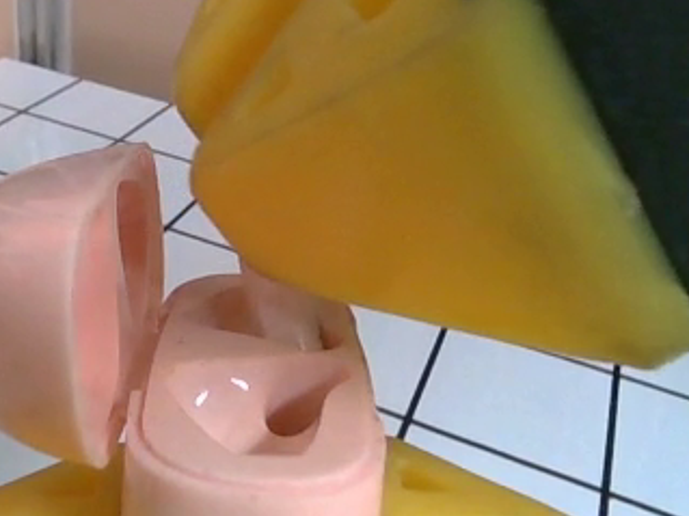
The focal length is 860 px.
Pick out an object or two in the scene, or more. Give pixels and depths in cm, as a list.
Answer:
- pink charging case [242, 499]: 6.5 cm

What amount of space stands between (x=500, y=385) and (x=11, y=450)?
26.9 cm

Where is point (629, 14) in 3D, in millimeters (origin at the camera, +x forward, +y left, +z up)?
(48, -15, 13)

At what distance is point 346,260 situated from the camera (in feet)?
0.233

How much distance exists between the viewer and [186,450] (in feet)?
0.222

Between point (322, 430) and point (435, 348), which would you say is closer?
point (322, 430)

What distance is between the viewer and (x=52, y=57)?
846 millimetres

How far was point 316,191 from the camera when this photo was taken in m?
0.065

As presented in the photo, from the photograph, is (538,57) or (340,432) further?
(340,432)

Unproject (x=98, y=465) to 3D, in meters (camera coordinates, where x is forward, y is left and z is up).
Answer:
(0.076, 0.022, -0.019)

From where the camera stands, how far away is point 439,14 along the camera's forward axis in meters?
0.051

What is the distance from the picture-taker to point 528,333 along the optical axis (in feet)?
0.225

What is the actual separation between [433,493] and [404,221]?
33 mm

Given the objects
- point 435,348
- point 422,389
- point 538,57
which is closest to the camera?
point 538,57

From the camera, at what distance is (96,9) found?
0.824m

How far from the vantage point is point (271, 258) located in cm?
7.6

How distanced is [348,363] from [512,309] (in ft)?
0.067
